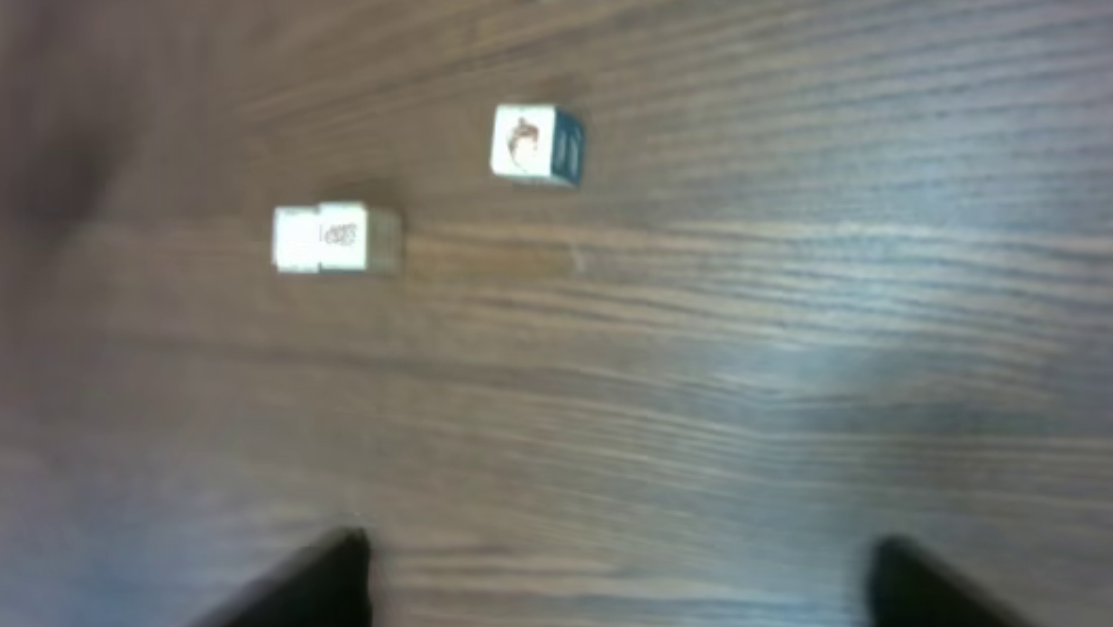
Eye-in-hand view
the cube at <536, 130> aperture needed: 4.1 cm
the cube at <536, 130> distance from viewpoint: 30.8 cm
